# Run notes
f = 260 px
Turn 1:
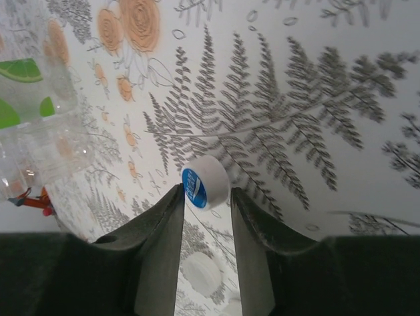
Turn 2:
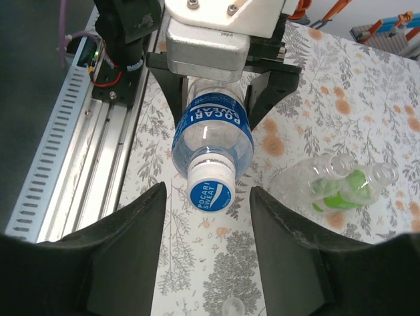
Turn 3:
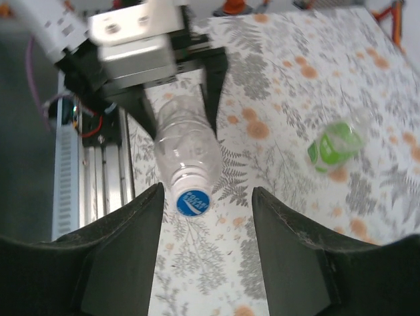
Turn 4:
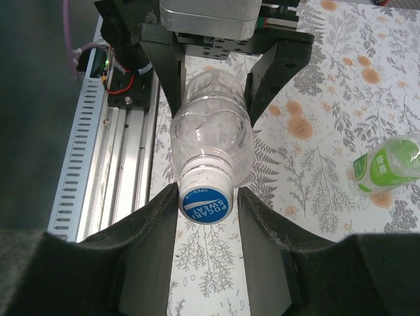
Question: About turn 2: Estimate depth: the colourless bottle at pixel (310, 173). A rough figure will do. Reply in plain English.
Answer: Relative to the camera, the colourless bottle at pixel (310, 173) sits at a depth of 37 centimeters.

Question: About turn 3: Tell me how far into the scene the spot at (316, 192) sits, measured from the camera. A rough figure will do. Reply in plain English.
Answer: Seen from the camera, the spot at (316, 192) lies at a depth of 48 centimeters.

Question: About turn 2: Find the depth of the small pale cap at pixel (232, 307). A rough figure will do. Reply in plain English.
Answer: Looking through the camera, the small pale cap at pixel (232, 307) is about 38 centimeters away.

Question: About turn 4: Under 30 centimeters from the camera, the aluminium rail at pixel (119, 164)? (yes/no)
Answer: No

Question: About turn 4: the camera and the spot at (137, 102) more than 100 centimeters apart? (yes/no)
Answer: No

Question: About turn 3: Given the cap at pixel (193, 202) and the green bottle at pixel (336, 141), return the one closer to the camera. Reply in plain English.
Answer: The nearer to the camera, of the cap at pixel (193, 202) and the green bottle at pixel (336, 141), is the cap.

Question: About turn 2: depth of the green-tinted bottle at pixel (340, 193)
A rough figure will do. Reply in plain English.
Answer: Looking through the camera, the green-tinted bottle at pixel (340, 193) is about 39 centimeters away.

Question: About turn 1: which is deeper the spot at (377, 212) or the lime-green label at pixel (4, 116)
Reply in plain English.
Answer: Depth comparison of the spot at (377, 212) and the lime-green label at pixel (4, 116): the farther is the lime-green label at pixel (4, 116).

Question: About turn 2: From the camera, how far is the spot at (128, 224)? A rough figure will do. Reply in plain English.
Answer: The estimated depth of the spot at (128, 224) from the camera is 9 centimeters.

